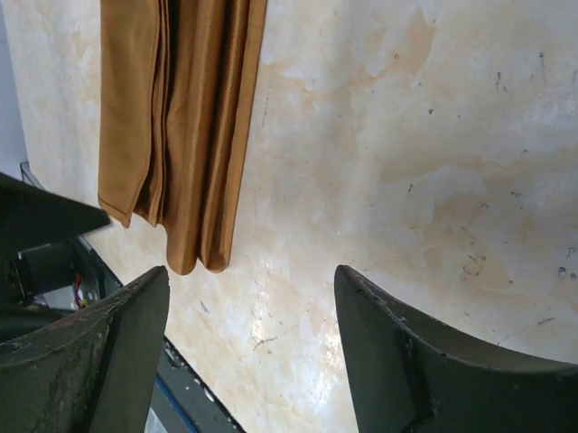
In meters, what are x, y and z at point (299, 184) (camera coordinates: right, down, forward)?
(0.005, -0.016, 0.195)

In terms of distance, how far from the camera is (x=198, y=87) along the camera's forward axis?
21.0 cm

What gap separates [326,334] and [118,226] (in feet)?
0.91

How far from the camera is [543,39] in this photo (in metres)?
0.11

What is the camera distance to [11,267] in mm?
460

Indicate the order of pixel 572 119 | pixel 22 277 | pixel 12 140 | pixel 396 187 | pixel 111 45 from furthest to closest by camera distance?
1. pixel 12 140
2. pixel 22 277
3. pixel 111 45
4. pixel 396 187
5. pixel 572 119

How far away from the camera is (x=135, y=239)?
0.37 metres

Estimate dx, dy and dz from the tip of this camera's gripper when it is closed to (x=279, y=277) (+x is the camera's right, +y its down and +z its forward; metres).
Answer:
(0.009, 0.013, 0.074)

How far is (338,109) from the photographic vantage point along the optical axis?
0.17 m

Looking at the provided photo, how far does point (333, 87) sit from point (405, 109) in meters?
0.04

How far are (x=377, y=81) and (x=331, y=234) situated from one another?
70 mm

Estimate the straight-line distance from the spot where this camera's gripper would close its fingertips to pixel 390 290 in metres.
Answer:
0.06

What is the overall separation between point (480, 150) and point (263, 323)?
16.4cm

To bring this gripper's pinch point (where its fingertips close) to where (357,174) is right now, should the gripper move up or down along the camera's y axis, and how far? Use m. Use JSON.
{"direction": "up", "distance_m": 0.039}

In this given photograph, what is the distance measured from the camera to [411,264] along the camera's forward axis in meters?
0.16

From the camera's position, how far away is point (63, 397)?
0.212ft

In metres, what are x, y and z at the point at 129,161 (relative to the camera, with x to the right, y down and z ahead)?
(-0.128, -0.045, 0.305)

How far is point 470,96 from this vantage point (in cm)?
13.0

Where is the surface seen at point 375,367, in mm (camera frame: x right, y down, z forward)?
(22, 38, 100)

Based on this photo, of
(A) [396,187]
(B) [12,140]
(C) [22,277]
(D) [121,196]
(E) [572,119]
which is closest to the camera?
(E) [572,119]

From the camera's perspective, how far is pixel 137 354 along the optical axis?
4.10 inches

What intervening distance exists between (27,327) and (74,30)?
1.088 feet

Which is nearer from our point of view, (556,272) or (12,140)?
(556,272)

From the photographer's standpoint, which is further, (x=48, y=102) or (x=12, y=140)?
(x=12, y=140)

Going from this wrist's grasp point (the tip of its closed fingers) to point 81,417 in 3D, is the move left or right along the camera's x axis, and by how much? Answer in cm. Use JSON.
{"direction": "left", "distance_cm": 2.5}

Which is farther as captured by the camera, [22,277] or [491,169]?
[22,277]

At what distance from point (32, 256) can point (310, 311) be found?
436 mm
